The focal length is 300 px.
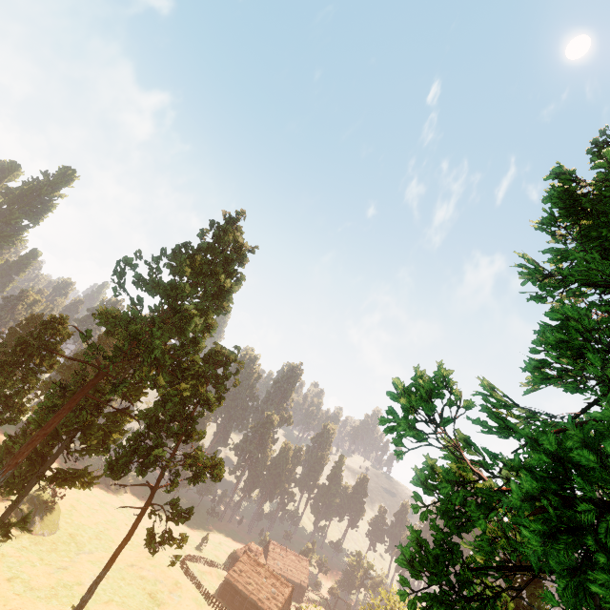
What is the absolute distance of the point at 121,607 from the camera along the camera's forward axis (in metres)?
40.2

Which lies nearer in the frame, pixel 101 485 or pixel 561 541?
pixel 561 541

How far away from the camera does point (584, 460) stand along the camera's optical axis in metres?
2.15

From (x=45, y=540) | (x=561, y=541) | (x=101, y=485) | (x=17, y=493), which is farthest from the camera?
(x=101, y=485)

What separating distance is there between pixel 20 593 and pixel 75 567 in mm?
11001

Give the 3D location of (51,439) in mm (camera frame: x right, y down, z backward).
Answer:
(-27717, 14772, -33406)

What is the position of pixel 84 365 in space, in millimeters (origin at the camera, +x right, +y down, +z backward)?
(-22460, 6161, -31047)

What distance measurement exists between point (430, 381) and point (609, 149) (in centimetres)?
527

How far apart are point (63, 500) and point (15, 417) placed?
37730 mm

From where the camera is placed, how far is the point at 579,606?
335cm

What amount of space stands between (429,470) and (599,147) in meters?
9.96

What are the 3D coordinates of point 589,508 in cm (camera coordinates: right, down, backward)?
(191, 137, -205)

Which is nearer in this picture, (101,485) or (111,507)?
(111,507)

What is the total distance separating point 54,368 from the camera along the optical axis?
38438 mm

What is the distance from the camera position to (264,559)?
75.7 meters

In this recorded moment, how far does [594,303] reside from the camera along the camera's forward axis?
4422 mm

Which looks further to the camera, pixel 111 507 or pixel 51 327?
pixel 111 507

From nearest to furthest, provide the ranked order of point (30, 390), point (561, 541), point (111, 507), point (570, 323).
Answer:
1. point (561, 541)
2. point (570, 323)
3. point (30, 390)
4. point (111, 507)

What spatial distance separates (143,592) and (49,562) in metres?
14.0

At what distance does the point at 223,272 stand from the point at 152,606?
49.9 meters

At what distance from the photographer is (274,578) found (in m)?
62.3

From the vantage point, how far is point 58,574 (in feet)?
131

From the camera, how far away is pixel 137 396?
37562 mm
